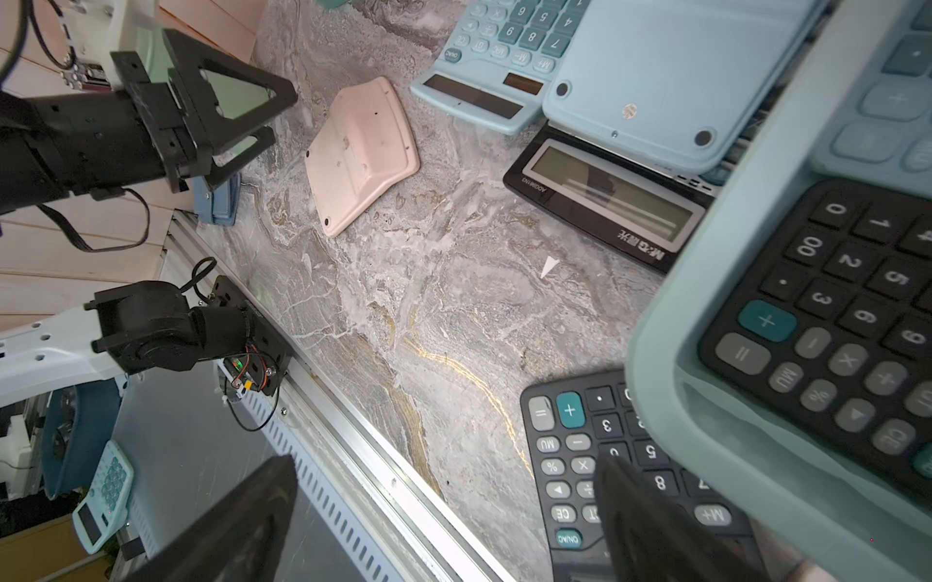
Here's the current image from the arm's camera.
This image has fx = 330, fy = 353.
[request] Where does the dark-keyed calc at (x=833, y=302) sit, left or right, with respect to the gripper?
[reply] Right for the dark-keyed calc at (x=833, y=302).
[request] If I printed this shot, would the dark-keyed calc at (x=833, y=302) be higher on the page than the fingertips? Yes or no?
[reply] Yes.
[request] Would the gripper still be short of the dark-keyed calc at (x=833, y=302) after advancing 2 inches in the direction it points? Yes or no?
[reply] yes
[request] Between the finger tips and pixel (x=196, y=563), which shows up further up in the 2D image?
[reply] In the 2D image, the finger tips appear further up.
